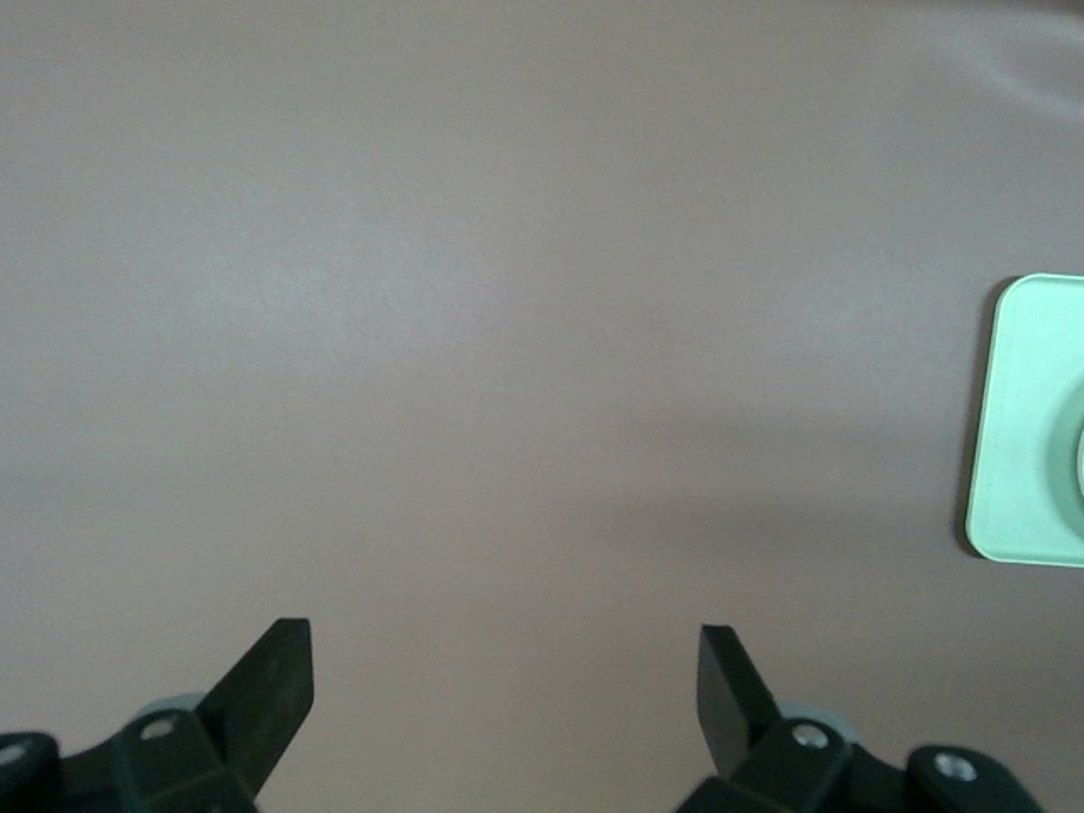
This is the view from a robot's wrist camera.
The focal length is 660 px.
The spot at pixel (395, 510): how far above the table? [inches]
Roughly 0.0 inches
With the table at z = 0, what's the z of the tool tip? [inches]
Roughly 17.4 inches
